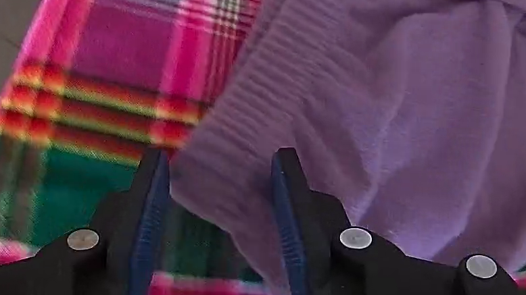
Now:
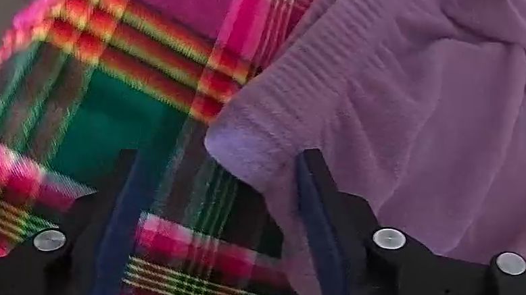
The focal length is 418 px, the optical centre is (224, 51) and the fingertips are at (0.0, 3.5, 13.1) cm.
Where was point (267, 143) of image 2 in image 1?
[222, 184]
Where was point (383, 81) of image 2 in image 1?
[340, 87]
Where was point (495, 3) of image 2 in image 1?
out of view
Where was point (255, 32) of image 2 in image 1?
[199, 68]
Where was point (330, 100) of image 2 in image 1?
[284, 123]
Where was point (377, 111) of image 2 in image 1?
[337, 122]
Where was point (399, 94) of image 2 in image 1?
[359, 97]
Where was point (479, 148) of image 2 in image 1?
[465, 126]
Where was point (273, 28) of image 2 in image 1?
[218, 59]
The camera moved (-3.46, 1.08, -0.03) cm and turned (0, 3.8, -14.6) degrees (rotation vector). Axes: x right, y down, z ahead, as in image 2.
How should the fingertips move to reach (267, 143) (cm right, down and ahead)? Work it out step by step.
Match in image 1: (222, 184)
Lens distortion: small
Without the rotation = (222, 184) rotated by (0, -3.8, 14.6) degrees = (161, 176)
Parallax in x = 161 - 267 = -106 px
Pixels from centre = 161 - 224 = -63 px
Depth = (focal length * move right - pixels from centre * move ahead) / parallax = (418 * (-3.46) - (-63) * (-0.03)) / (-106) = (-1446.28 - 1.89) / (-106) = -1448.17 / (-106) = 13.7 cm
Right of the camera = (x - centre x) * depth / focal length = (267 - 224) * 13.7 / 418 = 1.4 cm
Down from the camera = (y - centre y) * depth / focal length = (143 - 51) * 13.7 / 418 = 3.0 cm
From the fingertips = (right, down, depth) - fingertips = (1.4, 3.0, 13.7) - (0.0, 3.5, 13.1) = (1.4, -0.5, 0.6) cm
Between the fingers? maybe
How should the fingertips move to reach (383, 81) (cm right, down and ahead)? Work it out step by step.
Match in image 1: (340, 87)
Lens distortion: too large to triangulate
Depth by eye ~ 15.8 cm
Right of the camera ~ 6.3 cm
Down from the camera ~ 1.2 cm
From the fingertips = (right, down, depth) - fingertips = (6.3, 1.2, 15.8) - (0.0, 3.5, 13.1) = (6.3, -2.3, 2.7) cm
Between the fingers? no
